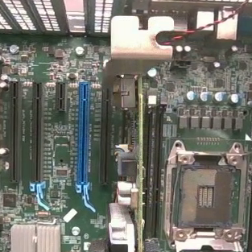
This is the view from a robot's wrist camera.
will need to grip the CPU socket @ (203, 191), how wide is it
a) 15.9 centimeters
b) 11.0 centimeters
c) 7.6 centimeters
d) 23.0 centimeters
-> c) 7.6 centimeters
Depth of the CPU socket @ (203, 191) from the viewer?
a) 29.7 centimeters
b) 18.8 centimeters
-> a) 29.7 centimeters
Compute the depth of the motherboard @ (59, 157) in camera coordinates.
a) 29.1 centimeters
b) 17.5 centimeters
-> a) 29.1 centimeters
